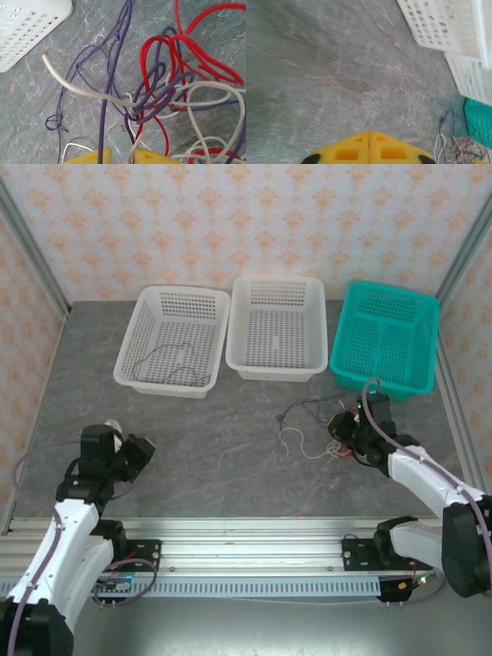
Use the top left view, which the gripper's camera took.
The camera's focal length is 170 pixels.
Prompt: Distance and direction, both horizontal and vertical, from the gripper's aim to the white basket at column 19, row 21?
A. 11 centimeters left, then 6 centimeters up
B. 11 centimeters right, then 6 centimeters up
C. 11 centimeters right, then 6 centimeters down
D. 11 centimeters left, then 6 centimeters down
Response: A

Prompt: How far does the arm still need to advance before the fingertips are even with the white basket at column 19, row 21?
A. 24 centimeters
B. 12 centimeters
Response: B

